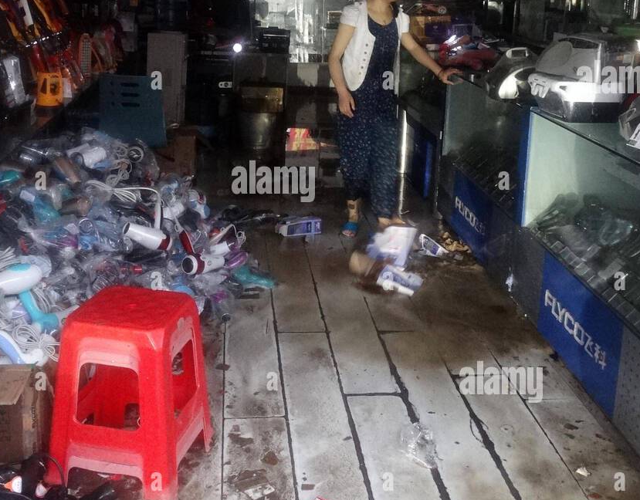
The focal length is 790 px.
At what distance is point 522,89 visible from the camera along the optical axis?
13.5 ft

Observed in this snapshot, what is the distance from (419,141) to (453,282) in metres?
1.82

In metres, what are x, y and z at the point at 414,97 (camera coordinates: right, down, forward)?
(0.75, -1.23, 6.38)

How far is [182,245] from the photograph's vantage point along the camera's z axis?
3.94 m

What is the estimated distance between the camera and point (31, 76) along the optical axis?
405 centimetres

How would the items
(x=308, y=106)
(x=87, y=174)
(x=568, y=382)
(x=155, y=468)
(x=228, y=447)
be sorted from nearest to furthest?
1. (x=155, y=468)
2. (x=228, y=447)
3. (x=568, y=382)
4. (x=87, y=174)
5. (x=308, y=106)

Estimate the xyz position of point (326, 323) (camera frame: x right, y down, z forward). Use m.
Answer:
(0.03, 0.35, 3.86)

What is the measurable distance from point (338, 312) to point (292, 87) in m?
4.78

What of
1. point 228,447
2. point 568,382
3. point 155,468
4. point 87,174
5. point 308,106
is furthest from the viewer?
point 308,106

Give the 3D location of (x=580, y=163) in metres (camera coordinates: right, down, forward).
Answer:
(1.22, -0.41, 3.79)

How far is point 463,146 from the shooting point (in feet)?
17.1

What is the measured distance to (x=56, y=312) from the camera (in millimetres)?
2993

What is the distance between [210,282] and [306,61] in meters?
5.09

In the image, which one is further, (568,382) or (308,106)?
(308,106)

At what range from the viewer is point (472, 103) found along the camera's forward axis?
512cm

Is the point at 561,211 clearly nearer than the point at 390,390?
No

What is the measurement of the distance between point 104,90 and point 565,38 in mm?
3185

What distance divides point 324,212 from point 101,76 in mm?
1838

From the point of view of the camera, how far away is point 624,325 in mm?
2810

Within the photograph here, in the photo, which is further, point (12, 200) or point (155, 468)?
point (12, 200)

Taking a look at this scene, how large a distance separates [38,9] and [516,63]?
2.66 meters

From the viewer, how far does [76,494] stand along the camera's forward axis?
2446 millimetres

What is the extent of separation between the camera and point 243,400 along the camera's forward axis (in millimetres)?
3113
